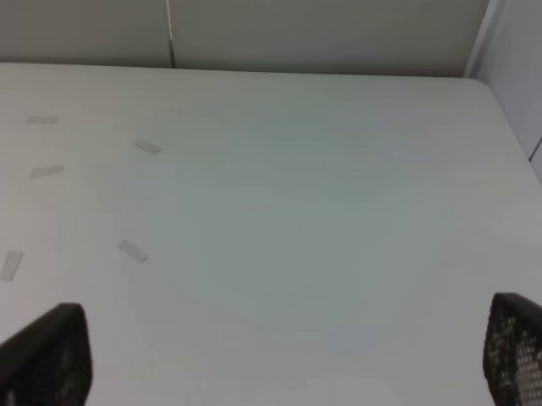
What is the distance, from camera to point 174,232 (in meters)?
0.49

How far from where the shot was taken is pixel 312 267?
470mm

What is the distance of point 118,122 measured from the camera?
599 millimetres

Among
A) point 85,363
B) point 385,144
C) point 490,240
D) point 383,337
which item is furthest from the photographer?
point 385,144

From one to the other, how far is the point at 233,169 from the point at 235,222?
77 millimetres

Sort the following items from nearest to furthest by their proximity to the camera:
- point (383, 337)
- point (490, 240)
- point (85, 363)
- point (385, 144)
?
1. point (85, 363)
2. point (383, 337)
3. point (490, 240)
4. point (385, 144)

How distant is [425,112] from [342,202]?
0.657 ft

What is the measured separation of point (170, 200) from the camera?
1.700ft

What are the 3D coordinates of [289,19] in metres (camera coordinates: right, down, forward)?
(0.021, -0.240, 0.674)

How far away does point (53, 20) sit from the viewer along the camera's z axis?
2.164 ft

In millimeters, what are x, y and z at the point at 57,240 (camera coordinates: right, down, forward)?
(-197, 33, 475)

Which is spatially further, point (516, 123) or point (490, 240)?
point (516, 123)

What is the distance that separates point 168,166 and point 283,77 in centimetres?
22.2

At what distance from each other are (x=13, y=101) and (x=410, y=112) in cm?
47.7

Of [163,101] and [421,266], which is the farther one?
[163,101]

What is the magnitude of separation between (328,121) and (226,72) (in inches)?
6.34

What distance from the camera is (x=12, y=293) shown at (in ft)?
1.43

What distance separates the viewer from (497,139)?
0.62m

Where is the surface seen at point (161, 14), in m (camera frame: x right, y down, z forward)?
(-0.142, -0.241, 0.660)

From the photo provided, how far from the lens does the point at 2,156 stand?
1.798ft

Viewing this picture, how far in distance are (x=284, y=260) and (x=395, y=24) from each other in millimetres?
388

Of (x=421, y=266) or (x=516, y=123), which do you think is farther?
(x=516, y=123)

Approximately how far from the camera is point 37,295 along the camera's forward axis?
0.43 meters
